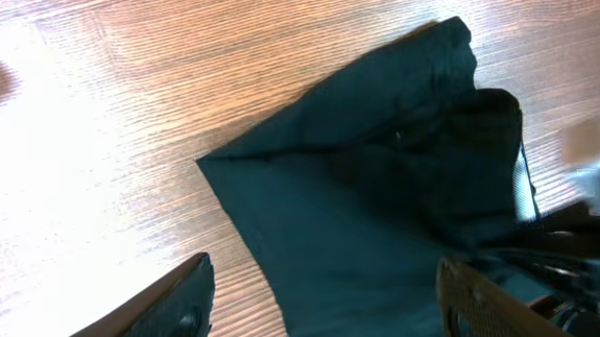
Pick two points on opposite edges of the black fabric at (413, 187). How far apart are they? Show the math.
Physical size ≈ 30.3 cm
Edges: (263, 269), (521, 130)
Size in the image = √((521 − 263)² + (269 − 130)²) = 293 px
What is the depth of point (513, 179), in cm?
37.8
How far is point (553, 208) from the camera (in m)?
0.42
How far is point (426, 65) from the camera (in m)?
0.31
